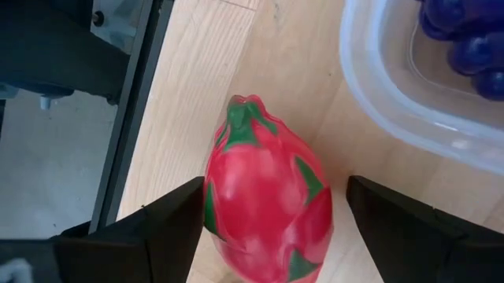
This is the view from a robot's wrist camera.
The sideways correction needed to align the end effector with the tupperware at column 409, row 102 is 0.049 m right.
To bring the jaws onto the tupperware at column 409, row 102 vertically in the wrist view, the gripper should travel 0.036 m up.
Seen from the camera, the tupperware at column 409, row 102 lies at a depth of 0.096 m.
